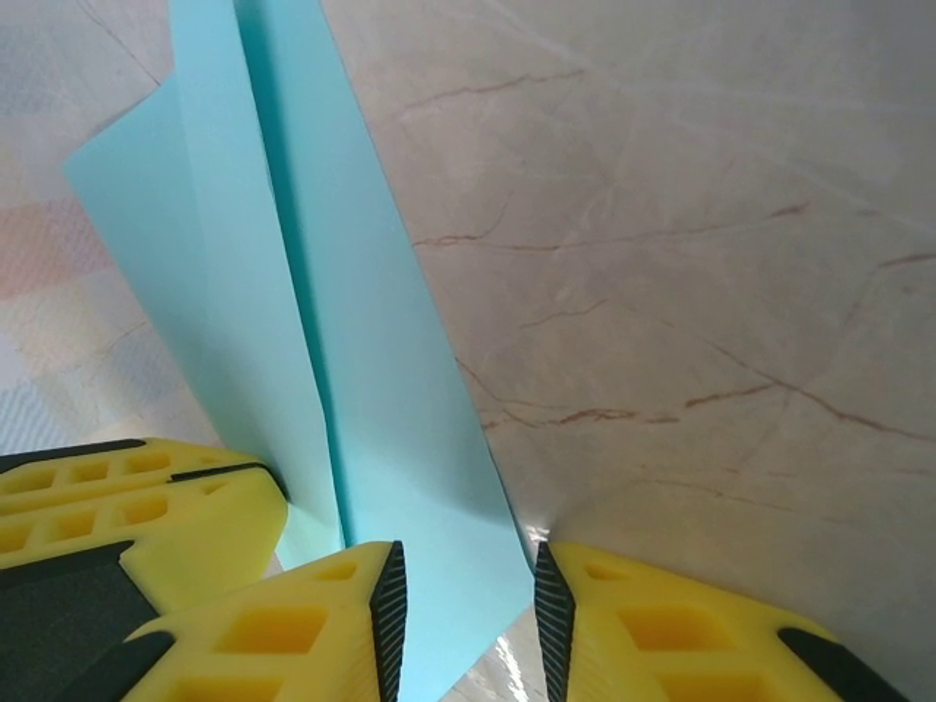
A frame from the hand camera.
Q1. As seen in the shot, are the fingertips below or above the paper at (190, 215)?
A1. below

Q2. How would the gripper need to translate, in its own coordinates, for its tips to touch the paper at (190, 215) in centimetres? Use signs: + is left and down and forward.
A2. 5.5, -4.7, 4.5

